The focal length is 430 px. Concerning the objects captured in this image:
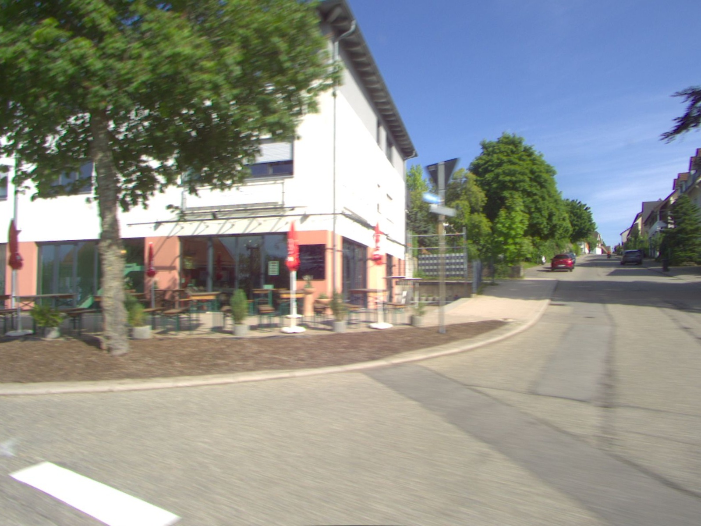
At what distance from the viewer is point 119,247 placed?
6950 millimetres

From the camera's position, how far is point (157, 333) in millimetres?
8615

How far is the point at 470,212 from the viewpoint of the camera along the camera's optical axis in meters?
36.6

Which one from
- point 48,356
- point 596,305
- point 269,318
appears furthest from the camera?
point 596,305

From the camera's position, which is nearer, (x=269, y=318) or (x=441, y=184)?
(x=441, y=184)

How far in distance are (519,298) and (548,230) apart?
70.7 feet

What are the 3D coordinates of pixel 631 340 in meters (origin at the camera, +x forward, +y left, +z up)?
(8.22, -5.44, -1.44)

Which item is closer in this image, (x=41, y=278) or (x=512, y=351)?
(x=512, y=351)

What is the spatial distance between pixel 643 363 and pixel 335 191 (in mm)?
9120

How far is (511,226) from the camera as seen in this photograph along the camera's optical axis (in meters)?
28.3

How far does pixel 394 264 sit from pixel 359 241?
6.75 m

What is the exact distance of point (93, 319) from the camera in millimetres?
12083

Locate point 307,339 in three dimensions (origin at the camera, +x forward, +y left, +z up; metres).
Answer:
(8.08, 0.81, -1.39)

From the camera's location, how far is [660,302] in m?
14.0

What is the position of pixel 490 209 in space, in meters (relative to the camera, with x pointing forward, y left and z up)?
(38.87, -12.68, 4.66)

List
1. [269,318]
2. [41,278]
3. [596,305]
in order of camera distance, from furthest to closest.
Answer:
[41,278], [596,305], [269,318]

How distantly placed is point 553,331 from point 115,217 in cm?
884

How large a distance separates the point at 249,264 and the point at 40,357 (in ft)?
41.4

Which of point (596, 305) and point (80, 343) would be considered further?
point (596, 305)

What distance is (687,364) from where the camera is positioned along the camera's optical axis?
6408mm

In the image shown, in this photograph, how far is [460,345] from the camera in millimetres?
7871

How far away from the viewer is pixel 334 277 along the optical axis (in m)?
13.1

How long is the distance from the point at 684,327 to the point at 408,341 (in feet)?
21.4
